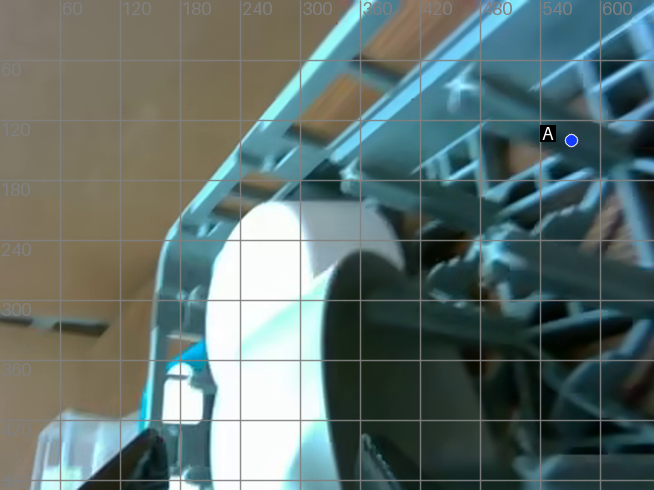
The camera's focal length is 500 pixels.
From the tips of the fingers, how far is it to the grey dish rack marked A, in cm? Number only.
13.8
